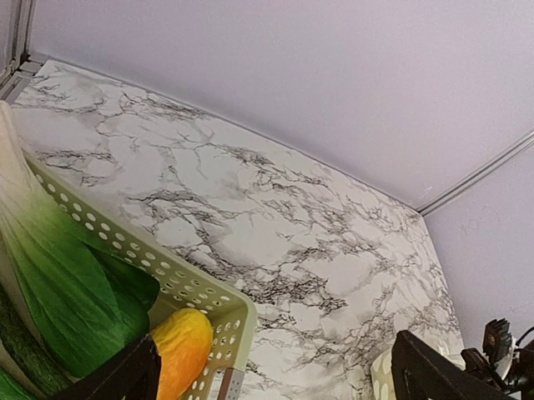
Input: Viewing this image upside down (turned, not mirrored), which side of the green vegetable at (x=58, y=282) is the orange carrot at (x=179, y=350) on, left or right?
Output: left
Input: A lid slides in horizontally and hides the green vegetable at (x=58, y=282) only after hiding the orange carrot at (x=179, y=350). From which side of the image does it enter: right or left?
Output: right
